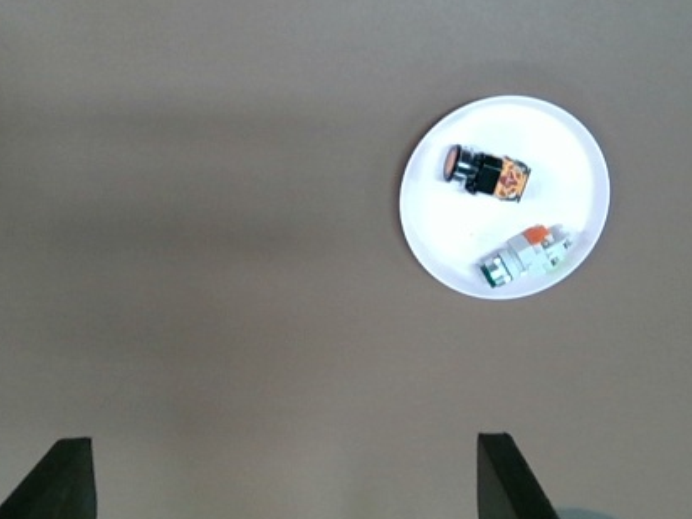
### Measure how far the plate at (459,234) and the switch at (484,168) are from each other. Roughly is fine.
About 7 centimetres.

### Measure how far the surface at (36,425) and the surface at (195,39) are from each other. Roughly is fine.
About 43 centimetres.

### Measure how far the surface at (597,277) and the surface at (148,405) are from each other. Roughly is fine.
About 46 centimetres.

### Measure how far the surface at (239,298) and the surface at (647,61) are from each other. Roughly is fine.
About 42 centimetres.

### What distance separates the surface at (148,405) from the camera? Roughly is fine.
About 66 centimetres.

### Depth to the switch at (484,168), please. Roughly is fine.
About 56 centimetres.

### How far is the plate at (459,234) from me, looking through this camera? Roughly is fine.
About 60 centimetres.

